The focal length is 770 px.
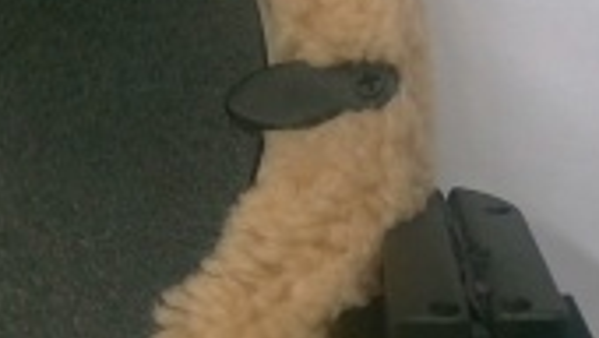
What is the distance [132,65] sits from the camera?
121 mm

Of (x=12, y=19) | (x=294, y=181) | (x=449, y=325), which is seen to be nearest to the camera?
(x=449, y=325)

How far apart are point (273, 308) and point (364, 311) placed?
0.48 inches

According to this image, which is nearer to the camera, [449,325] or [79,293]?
[449,325]

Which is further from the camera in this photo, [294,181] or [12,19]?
[12,19]

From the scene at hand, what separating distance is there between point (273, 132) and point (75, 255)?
3.4 cm

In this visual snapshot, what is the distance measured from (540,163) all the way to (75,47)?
75mm

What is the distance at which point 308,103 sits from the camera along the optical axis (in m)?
0.105

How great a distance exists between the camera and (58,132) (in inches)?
4.71

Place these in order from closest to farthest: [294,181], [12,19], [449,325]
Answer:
1. [449,325]
2. [294,181]
3. [12,19]

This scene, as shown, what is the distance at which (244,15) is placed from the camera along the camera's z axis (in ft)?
0.394

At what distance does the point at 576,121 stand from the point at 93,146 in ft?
0.248

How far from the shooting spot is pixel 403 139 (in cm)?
10.1

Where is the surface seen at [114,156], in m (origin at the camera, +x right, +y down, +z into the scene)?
(-0.027, -0.002, 0.117)

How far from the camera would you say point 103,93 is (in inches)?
4.73

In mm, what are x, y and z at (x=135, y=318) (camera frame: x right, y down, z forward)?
(-23, 21, 109)

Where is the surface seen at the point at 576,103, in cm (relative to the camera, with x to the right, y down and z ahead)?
(4.5, -1.1, 12.2)

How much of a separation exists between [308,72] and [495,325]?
1.80 inches

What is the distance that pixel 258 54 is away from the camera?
117 millimetres

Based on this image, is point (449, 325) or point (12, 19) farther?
point (12, 19)

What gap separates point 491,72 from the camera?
125 millimetres

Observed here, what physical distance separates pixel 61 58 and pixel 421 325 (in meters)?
0.074

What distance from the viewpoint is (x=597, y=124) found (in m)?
0.120
